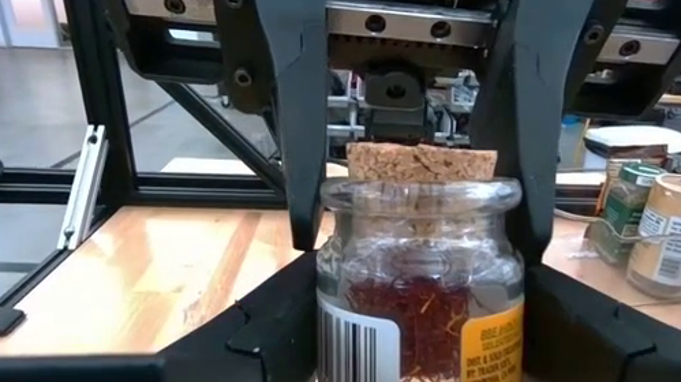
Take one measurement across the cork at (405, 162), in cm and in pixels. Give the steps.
Physical size ≈ 2.8 cm
Edges: (348, 160), (493, 166)
Apparent size = √((493 - 348)² + (166 - 160)²) = 145 px
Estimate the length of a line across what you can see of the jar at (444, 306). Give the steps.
Physical size ≈ 3.8 cm
Edges: (318, 306), (523, 306)
Apparent size = 523 - 318 = 205 px
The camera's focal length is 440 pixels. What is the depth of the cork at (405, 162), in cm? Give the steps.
Depth = focal length · physical size / apparent size = 440 · 2.8 / 145 = 8.5 cm
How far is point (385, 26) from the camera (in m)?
0.133
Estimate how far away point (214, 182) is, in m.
0.611
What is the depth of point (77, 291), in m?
0.409
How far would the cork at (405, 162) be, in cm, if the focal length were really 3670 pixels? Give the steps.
Depth = focal length · physical size / apparent size = 3670 · 2.8 / 145 = 70.9 cm
